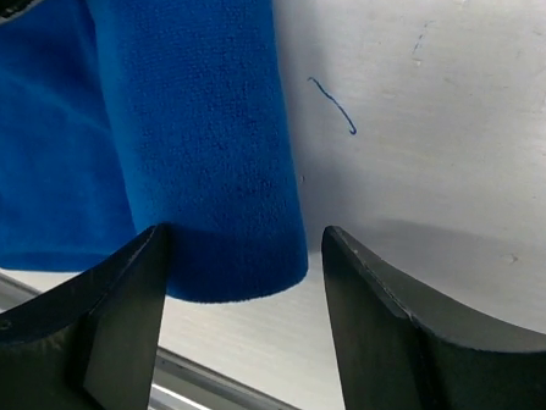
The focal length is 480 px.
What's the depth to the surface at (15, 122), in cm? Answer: 20.3
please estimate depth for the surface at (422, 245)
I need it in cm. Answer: 16.3
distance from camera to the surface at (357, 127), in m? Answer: 0.158
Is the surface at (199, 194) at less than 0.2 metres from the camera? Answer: yes
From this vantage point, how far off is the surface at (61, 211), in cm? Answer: 20.9
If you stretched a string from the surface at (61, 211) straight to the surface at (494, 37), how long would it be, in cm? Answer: 18.0
